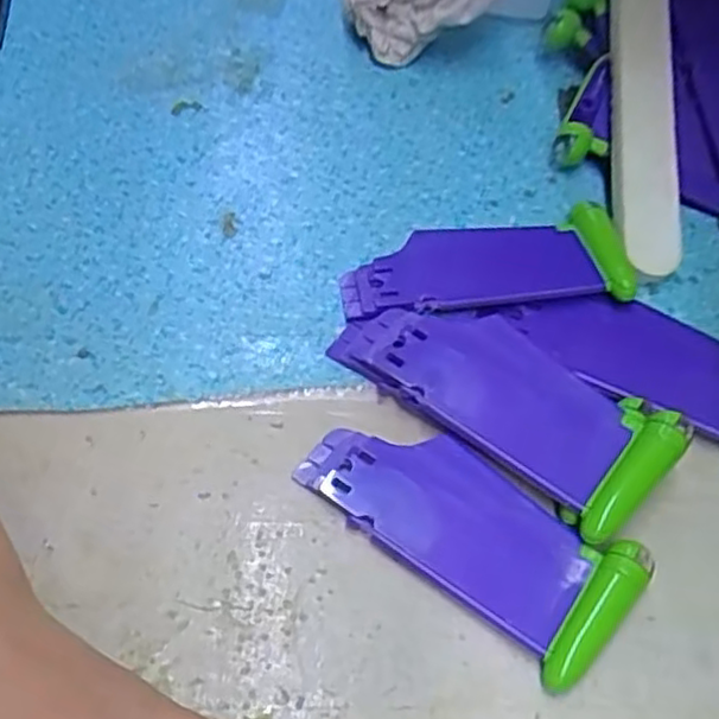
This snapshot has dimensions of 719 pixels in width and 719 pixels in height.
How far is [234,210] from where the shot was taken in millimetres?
284

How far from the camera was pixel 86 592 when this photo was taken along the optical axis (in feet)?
0.67

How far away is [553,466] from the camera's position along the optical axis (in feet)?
0.74

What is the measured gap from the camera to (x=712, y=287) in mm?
285

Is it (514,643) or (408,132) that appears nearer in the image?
(514,643)

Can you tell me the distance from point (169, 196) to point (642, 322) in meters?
0.16

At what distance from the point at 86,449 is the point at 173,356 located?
0.04 m

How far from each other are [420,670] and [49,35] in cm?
29.0

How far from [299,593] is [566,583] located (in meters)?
0.07

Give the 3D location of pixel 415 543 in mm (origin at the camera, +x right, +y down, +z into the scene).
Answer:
(15, 50, 216)

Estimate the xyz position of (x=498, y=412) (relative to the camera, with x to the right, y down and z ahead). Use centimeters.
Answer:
(3.9, 1.5, 23.4)

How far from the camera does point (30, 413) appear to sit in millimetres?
231

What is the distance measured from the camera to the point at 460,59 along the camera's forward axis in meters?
0.34

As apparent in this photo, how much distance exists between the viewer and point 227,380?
244 mm

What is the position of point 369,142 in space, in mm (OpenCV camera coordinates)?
(3, -80, 309)

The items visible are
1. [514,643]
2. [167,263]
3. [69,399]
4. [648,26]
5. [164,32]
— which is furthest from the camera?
[164,32]

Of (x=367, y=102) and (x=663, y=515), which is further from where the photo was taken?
(x=367, y=102)

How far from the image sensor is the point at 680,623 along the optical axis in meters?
0.22

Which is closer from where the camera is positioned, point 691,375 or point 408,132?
point 691,375

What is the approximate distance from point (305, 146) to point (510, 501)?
0.514 ft

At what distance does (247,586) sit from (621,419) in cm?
11.4

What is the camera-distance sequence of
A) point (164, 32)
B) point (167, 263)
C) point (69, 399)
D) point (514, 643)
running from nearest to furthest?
point (514, 643) → point (69, 399) → point (167, 263) → point (164, 32)

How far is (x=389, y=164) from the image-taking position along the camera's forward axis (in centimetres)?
30.5
